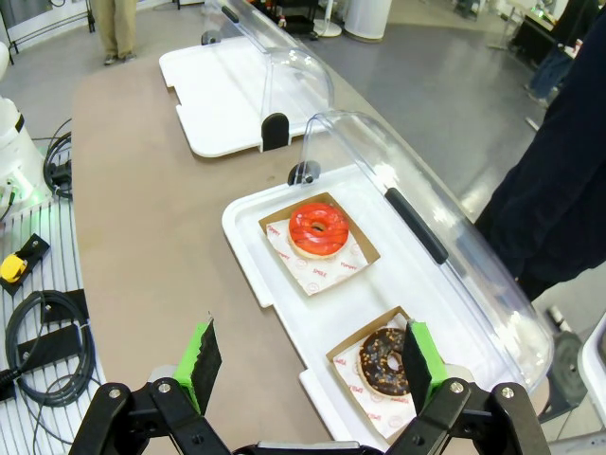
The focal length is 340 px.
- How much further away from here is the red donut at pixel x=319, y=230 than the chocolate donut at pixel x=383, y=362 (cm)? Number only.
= 10.3
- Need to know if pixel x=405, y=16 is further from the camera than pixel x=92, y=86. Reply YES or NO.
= YES
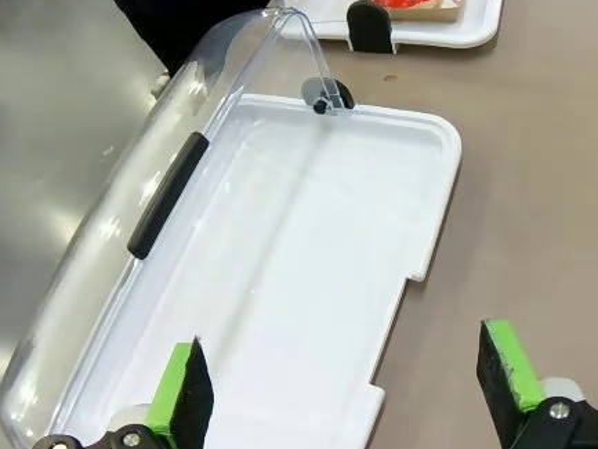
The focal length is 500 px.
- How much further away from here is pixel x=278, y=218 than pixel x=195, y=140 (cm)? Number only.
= 18.6
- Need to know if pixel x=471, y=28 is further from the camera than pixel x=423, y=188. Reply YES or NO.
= YES
